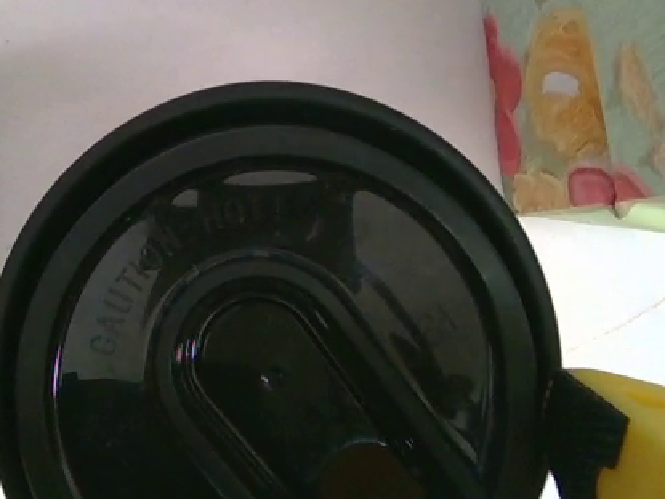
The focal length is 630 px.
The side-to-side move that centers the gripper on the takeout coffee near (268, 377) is 0.2cm to the right.
